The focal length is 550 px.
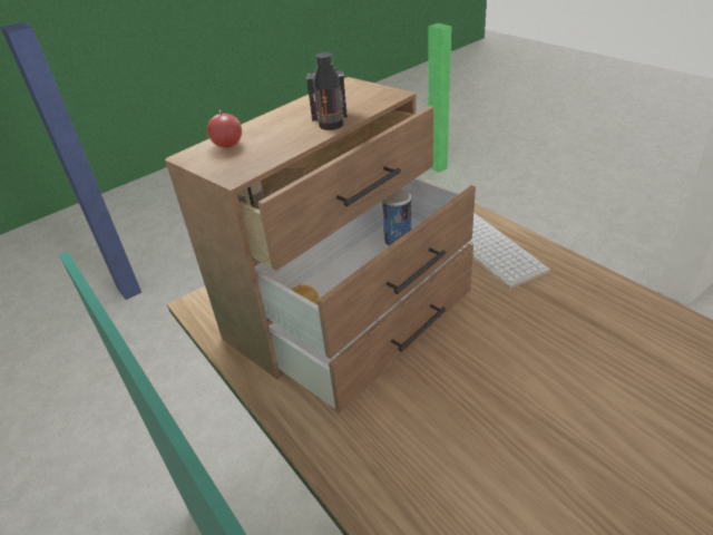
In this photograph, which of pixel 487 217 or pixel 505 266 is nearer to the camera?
pixel 505 266

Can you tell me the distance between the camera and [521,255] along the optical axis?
1468 mm

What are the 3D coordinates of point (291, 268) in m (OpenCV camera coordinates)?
(-0.137, 0.001, 1.156)

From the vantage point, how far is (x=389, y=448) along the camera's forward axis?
3.455 feet

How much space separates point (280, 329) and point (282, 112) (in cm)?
46.7

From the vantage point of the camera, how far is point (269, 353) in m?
1.17

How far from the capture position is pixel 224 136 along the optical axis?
1.02m

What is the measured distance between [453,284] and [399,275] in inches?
9.61

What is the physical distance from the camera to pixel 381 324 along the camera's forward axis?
1.11m

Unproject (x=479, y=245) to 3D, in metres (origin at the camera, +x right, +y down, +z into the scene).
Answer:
(0.339, -0.060, 1.515)

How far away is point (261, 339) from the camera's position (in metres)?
1.16

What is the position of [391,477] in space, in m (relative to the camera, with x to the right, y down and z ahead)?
(0.064, 0.384, 1.005)

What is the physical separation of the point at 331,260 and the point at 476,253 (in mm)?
452

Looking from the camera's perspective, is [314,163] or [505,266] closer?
[314,163]

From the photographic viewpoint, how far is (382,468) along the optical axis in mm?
1021

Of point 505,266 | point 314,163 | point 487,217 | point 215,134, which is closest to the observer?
point 215,134

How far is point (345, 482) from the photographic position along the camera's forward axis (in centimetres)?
100.5

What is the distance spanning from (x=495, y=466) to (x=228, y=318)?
0.63m

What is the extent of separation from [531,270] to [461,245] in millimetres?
273

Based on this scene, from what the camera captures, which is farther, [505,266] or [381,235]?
[505,266]

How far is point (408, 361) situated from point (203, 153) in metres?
0.61

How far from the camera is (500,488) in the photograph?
3.190ft

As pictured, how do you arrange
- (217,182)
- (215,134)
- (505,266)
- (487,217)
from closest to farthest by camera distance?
1. (217,182)
2. (215,134)
3. (505,266)
4. (487,217)
